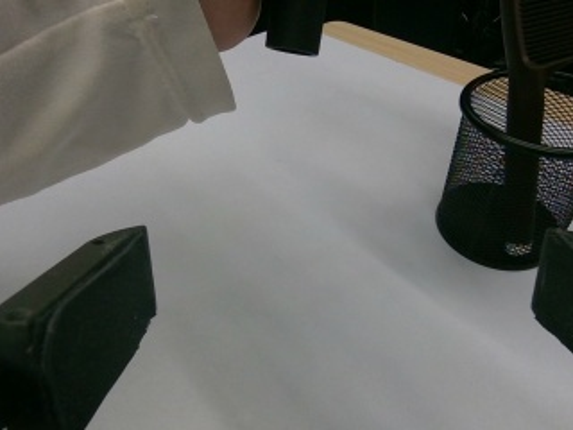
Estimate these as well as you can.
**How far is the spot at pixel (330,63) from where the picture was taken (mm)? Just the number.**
476

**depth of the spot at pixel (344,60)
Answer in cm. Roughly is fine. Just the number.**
48

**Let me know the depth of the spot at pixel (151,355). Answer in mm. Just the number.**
227

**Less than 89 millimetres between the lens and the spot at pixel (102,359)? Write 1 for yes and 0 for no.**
1

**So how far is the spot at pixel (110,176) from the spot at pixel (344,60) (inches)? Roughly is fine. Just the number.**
12

